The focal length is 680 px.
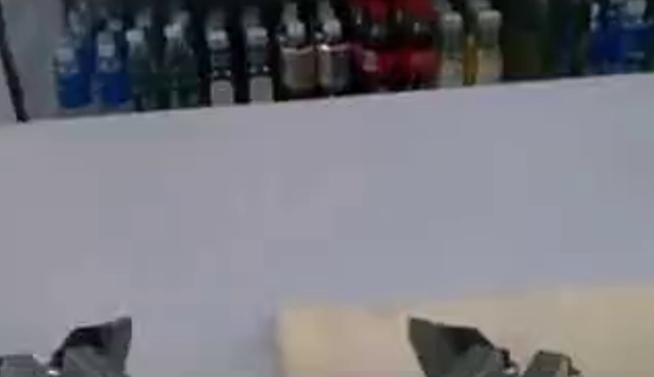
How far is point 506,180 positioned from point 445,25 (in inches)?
36.37

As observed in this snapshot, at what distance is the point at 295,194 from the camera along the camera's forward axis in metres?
0.397

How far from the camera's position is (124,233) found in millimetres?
366

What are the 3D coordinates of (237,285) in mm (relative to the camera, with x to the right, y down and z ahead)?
(-44, 47, 331)

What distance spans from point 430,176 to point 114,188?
191 mm

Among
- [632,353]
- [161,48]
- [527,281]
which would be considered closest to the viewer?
[632,353]

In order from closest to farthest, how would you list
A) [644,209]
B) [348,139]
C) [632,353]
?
1. [632,353]
2. [644,209]
3. [348,139]

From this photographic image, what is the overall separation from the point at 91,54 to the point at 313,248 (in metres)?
1.066

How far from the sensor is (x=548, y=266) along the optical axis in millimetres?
345

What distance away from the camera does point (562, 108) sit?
0.487 metres

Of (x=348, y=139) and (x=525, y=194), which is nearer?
(x=525, y=194)

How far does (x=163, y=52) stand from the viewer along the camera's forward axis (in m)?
1.261

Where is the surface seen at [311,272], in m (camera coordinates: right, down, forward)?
(-0.009, 0.041, 0.339)

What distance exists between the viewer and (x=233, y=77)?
1.299 meters

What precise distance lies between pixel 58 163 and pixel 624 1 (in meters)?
1.210

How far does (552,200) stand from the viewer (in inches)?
15.48

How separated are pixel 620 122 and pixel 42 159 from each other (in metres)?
0.382

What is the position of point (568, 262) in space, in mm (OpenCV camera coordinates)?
(115, 35, 347)

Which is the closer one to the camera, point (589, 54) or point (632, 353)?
point (632, 353)

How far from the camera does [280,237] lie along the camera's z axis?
1.193ft

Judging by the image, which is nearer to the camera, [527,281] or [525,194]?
[527,281]

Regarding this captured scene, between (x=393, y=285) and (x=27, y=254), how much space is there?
193 millimetres

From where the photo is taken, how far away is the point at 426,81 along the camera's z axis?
132.8cm
